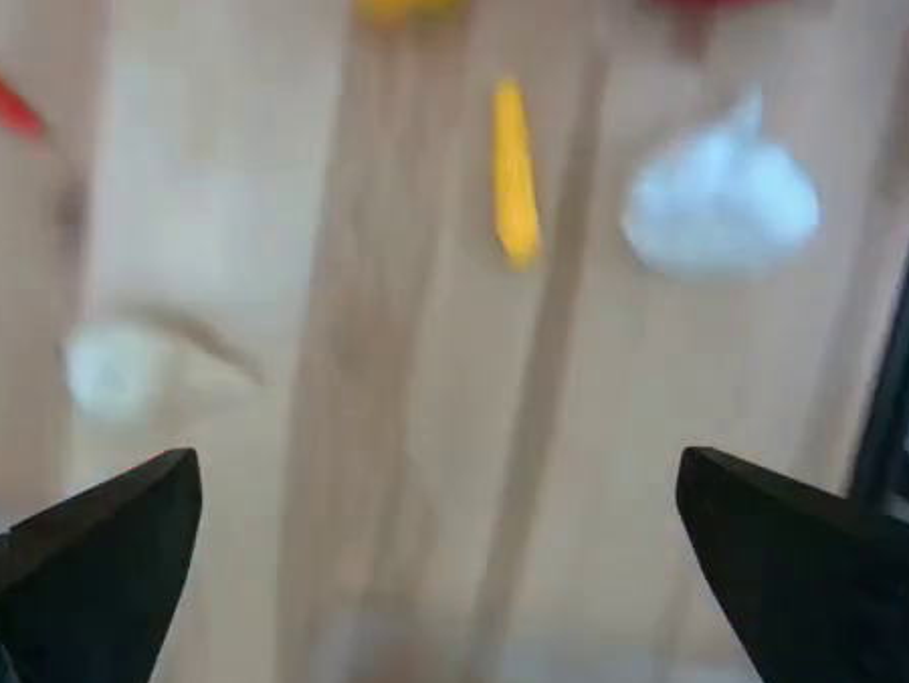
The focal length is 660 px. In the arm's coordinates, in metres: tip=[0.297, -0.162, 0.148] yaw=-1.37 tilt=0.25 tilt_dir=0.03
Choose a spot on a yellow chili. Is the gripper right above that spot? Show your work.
Yellow chili: pixel (512, 170)
Where the gripper would land: (391, 378)
Gap right in the image ≈ 0.044 m
Gap up in the image ≈ 0.078 m
Image right, in the arm's axes = (cos(yaw), sin(yaw)) = (cos(-1.37), sin(-1.37)) = (0.199, -0.980)
Image up, in the arm's axes = (-sin(yaw), cos(yaw)) = (0.980, 0.199)
Move = gap right * image right + gap up * image up = 0.044 * (0.199, -0.980) + 0.078 * (0.980, 0.199) = (0.085, -0.028) m
New position = tip + move = (0.297, -0.162) + (0.085, -0.028) = (0.382, -0.190) m
Length of the move = sqrt(0.085^2 + (-0.028)^2) = 0.089 m
Lined up (within 0.02 m)? 0.089 >= 0.02, so no
